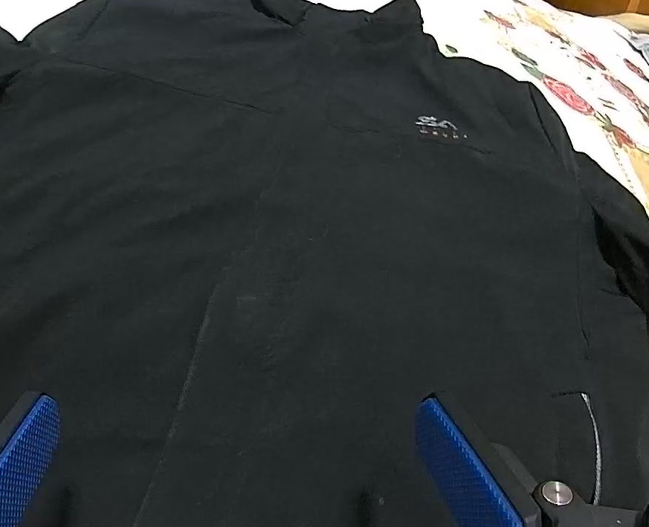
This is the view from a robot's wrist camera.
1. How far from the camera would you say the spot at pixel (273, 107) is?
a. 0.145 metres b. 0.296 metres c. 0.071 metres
b
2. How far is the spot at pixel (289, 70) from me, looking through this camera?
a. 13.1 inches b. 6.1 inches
a
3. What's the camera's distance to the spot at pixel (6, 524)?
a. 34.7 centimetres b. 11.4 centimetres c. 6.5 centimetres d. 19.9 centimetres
c
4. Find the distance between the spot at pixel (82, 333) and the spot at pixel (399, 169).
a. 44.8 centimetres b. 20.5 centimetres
b
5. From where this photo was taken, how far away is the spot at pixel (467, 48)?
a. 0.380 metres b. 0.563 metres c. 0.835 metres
b
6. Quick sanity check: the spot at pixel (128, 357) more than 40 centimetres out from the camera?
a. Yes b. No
b
